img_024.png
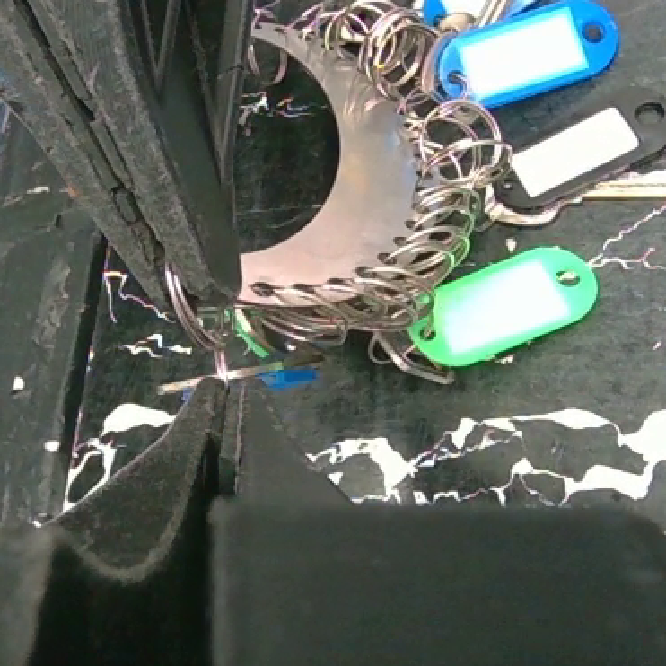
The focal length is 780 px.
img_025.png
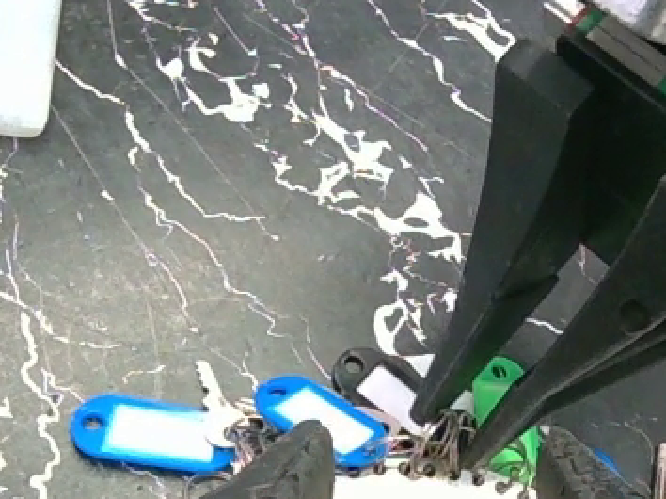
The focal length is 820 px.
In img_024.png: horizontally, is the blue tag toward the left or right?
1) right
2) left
1
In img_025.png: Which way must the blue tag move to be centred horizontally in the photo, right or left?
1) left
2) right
2
